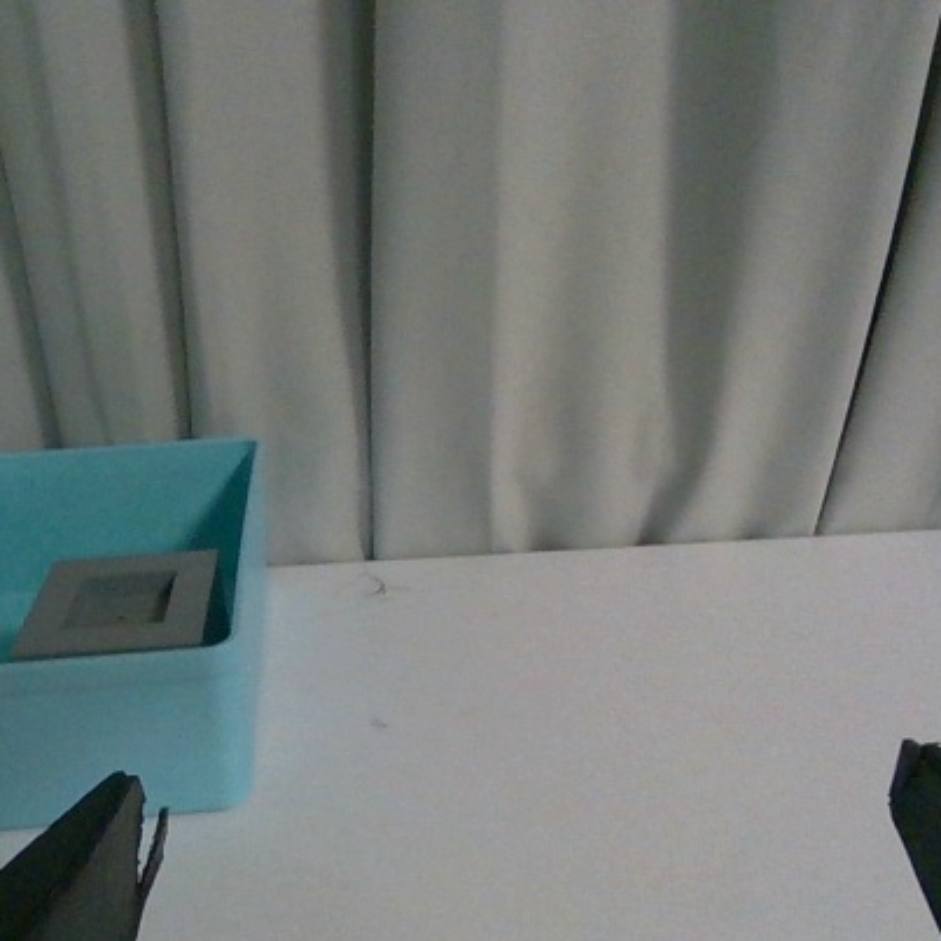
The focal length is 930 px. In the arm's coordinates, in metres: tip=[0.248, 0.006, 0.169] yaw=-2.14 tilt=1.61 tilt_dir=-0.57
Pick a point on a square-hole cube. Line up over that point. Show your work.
Square-hole cube: at (122, 603)
Spot straight below the gripper: below the image
Offset right in the image ≈ -0.160 m
Offset up in the image ≈ 0.338 m
Image right, in the arm's axes = (cos(yaw), sin(yaw)) = (cos(-2.14), sin(-2.14)) = (-0.539, -0.842)
Image up, in the arm's axes = (-sin(yaw), cos(yaw)) = (0.842, -0.539)
Move = offset right × image right + offset up × image up = -0.160 × (-0.539, -0.842) + 0.338 × (0.842, -0.539) = (0.371, -0.047) m
Goal = tip + move = (0.248, 0.006) + (0.371, -0.047) = (0.619, -0.041) m
Length of the move = √(0.371² + (-0.047)²) = 0.374 m
Lined up before moving (within 0.02 m)? 0.374 ≥ 0.02, so no
